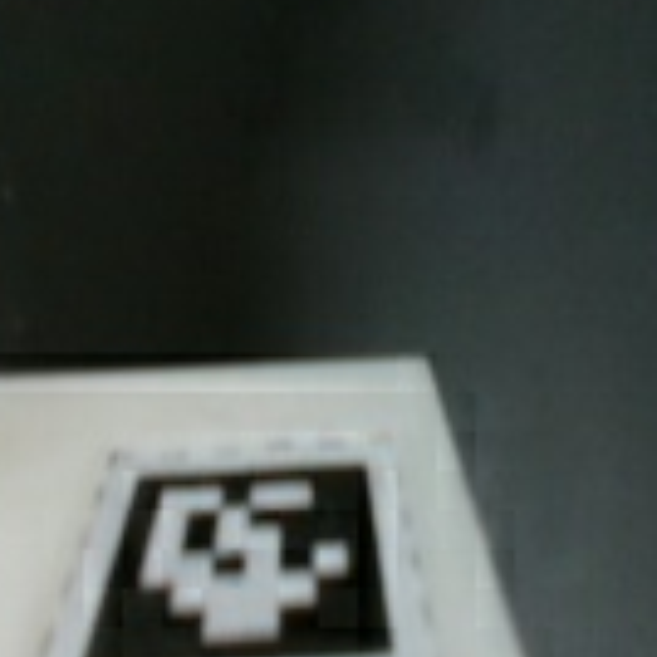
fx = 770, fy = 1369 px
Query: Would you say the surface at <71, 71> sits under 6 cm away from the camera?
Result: nope
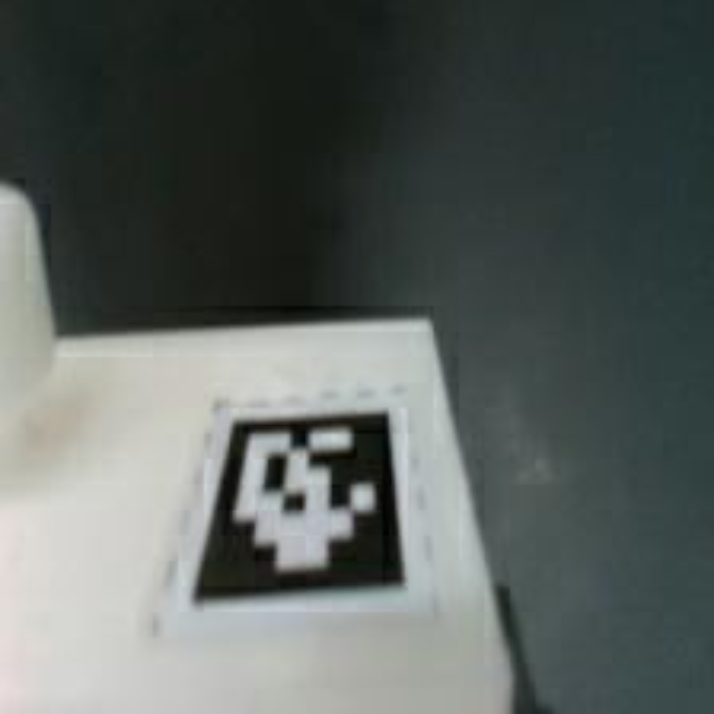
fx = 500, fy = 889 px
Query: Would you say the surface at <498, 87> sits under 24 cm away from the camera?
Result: yep
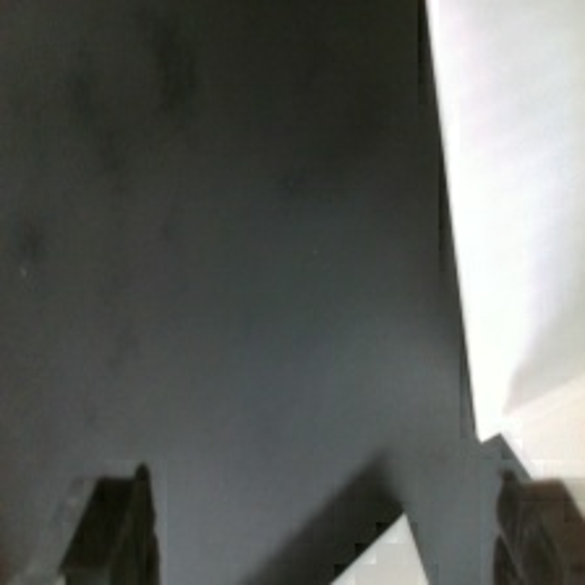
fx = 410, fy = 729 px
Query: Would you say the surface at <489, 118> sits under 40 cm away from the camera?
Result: yep
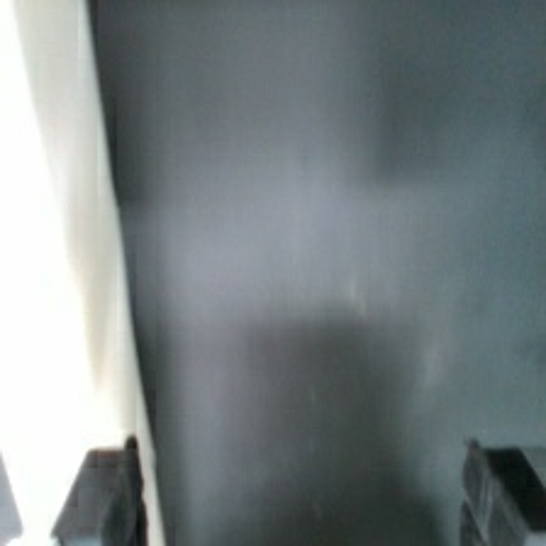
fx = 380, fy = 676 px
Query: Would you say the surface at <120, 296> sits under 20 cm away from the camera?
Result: yep
